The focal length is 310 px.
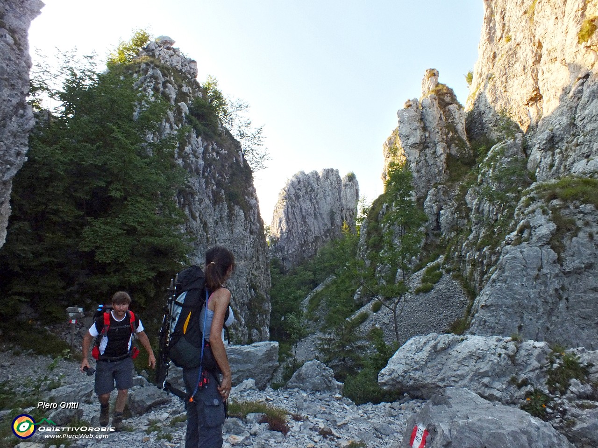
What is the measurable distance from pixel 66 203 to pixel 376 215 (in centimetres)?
3492

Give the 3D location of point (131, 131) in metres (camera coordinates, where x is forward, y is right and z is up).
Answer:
(14.49, -7.73, 4.26)

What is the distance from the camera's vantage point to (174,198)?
19.9 m

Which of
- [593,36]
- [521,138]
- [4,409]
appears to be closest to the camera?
[4,409]

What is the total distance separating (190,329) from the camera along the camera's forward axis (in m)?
3.33

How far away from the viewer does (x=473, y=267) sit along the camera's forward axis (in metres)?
20.8

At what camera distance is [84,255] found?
13352 millimetres

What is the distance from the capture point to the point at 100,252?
12.2m

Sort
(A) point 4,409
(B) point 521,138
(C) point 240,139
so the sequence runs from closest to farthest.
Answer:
1. (A) point 4,409
2. (B) point 521,138
3. (C) point 240,139

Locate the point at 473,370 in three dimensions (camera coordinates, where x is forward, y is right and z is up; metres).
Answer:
(6.89, 3.84, -3.22)

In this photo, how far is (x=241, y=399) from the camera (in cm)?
784

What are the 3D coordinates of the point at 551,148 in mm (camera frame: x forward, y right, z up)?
(23781, 19156, 5749)

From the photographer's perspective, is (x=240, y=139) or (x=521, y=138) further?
(x=240, y=139)

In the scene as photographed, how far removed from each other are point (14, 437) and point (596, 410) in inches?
351

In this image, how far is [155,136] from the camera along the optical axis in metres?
18.9

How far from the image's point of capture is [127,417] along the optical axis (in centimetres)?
640

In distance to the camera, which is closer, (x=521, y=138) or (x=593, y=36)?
(x=593, y=36)

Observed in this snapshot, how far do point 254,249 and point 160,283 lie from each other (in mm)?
15868

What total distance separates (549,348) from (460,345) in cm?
174

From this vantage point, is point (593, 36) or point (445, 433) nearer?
point (445, 433)

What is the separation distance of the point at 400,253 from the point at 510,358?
31.7 ft

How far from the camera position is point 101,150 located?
532 inches

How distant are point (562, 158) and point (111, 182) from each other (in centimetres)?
2814
